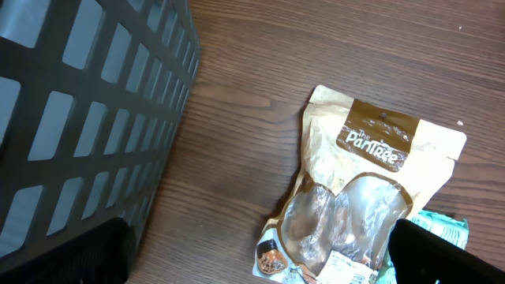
Prompt: I need the brown Pantree snack bag near [379, 155] lined up with the gripper without moving the gripper. Should I move it left or right, as it appears in the image?
Response: Left

Prompt: is the gripper left of the snack pouch near [451, 229]?
Response: Yes

Prompt: Would a 60 mm advance along the gripper axis move the fingertips beyond the level of the snack pouch near [451, 229]?
Response: No

Prompt: in the picture, is the snack pouch near [451, 229] down or up relative to the brown Pantree snack bag near [379, 155]?
Response: Down

